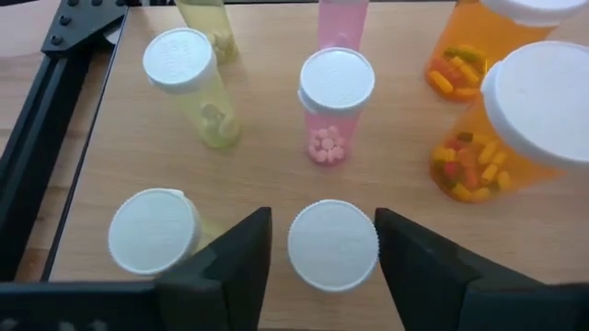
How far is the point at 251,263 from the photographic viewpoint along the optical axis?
3.01 inches

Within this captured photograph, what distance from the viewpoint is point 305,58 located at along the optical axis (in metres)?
0.192

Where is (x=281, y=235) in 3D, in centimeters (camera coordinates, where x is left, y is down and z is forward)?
(0.8, 3.4, 15.3)

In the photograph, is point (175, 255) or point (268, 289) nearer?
point (175, 255)

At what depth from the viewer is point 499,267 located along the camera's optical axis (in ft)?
0.211

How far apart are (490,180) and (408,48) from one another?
104 mm

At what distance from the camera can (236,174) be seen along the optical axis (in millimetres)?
166

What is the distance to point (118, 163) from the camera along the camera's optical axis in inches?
6.74

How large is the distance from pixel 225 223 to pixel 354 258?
0.089 metres

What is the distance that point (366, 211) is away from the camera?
156mm

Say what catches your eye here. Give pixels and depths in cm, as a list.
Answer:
- white-capped bottle (332, 245): 8.7 cm

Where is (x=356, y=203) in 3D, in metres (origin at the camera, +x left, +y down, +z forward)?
(-0.031, 0.018, 0.158)

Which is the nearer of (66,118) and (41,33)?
(66,118)

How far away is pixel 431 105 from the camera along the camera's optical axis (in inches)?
6.91

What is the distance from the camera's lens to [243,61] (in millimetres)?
194

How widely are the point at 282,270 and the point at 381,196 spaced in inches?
2.53

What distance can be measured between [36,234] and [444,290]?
0.829ft

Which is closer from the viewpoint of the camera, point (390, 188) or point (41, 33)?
point (390, 188)
